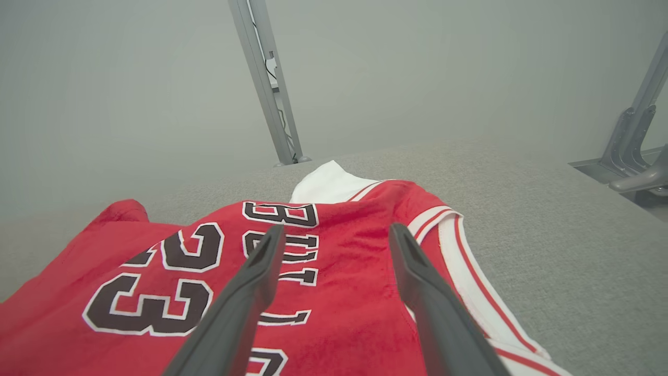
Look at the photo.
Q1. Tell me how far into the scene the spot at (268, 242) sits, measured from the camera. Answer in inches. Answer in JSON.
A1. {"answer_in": 3.6}

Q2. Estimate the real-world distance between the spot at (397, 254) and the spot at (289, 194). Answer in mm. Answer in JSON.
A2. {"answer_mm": 242}

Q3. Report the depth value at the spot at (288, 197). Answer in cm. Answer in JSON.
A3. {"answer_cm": 30.9}

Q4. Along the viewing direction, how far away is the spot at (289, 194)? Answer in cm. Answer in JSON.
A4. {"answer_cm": 31.9}

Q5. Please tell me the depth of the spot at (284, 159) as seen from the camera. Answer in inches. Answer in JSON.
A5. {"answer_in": 27.7}

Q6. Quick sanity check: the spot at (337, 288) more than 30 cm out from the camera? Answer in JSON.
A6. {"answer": false}

